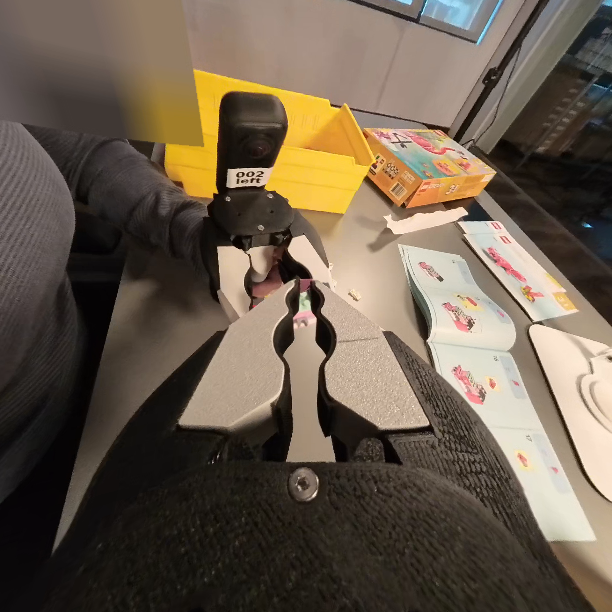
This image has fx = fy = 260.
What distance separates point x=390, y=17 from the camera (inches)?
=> 88.1 in
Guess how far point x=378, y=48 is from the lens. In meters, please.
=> 2.381 m
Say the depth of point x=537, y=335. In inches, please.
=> 15.2 in
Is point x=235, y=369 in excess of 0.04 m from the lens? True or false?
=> true
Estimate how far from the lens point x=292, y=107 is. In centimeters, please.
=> 47.6 cm
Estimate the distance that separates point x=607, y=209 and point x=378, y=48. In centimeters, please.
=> 296.1 cm
